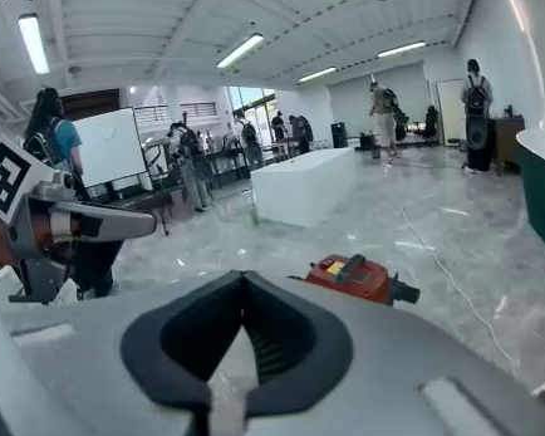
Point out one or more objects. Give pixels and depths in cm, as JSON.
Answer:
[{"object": "red vacuum cleaner", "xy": [356, 279], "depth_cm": 58.3}]

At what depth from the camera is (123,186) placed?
343.6 cm

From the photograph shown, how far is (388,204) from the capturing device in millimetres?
1988

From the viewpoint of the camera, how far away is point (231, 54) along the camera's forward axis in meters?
2.478

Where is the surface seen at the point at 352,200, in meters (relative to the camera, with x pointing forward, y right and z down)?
(2.299, 0.996, -0.193)

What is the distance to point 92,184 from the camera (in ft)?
5.567

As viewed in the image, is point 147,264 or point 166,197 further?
point 166,197

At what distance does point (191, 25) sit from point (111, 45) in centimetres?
135.2

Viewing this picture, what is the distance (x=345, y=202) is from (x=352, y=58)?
448.6 centimetres

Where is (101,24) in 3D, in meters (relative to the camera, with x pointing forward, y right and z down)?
(0.931, -2.099, -2.319)

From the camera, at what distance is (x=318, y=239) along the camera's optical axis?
167.1 cm

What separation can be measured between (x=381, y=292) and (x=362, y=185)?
100.44 inches

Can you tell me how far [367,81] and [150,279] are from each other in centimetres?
628.1

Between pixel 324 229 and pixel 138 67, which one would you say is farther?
pixel 138 67

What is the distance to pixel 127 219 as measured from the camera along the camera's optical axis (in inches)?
6.31

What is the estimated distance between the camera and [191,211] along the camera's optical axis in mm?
2968

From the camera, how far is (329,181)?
2.021m

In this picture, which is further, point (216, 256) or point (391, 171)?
point (391, 171)
